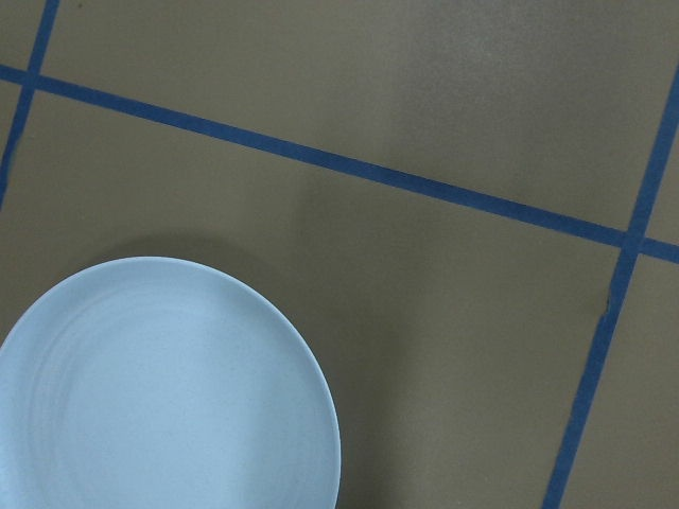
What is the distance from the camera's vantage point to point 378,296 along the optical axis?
0.30m

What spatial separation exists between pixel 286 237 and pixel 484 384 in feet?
0.49

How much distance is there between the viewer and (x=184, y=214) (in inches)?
12.44

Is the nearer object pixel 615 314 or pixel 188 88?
pixel 615 314

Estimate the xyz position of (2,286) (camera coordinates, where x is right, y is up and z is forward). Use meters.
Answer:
(-0.229, -0.023, 0.331)

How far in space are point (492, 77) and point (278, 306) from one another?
191 millimetres

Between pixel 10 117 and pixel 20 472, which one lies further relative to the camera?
pixel 10 117

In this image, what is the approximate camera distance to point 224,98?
31.2cm

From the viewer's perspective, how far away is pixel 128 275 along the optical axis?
299mm

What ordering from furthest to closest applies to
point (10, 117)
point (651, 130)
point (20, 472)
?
point (10, 117) > point (20, 472) > point (651, 130)

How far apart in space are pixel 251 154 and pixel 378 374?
159mm

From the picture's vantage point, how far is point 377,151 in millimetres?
301

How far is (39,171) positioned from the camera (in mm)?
327

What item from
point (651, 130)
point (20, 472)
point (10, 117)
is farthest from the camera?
point (10, 117)

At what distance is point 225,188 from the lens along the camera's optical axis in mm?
312

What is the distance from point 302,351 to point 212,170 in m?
0.13

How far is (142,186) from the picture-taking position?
0.32m

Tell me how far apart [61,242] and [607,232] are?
1.126 feet

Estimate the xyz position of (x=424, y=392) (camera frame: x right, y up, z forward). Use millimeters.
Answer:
(51, -85, 297)

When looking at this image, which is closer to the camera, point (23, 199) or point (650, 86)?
point (650, 86)

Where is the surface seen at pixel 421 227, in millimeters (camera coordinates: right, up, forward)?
(49, 15, 297)

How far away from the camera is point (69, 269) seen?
32.6 centimetres

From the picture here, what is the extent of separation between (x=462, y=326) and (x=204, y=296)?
0.16 m
